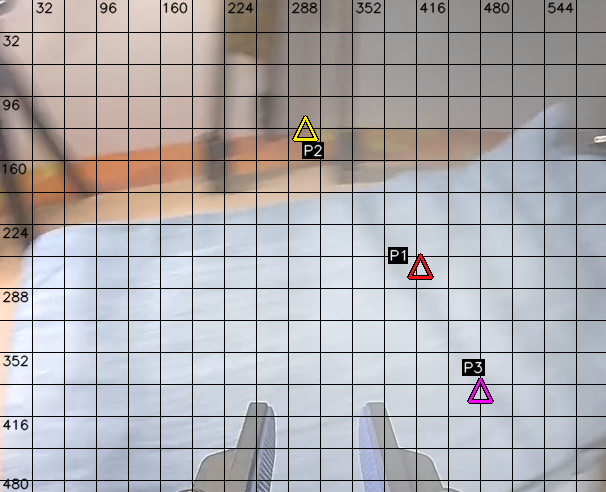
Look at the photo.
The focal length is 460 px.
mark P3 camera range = 198 mm
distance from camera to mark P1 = 276 mm
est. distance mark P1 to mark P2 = 237 mm
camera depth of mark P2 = 460 mm
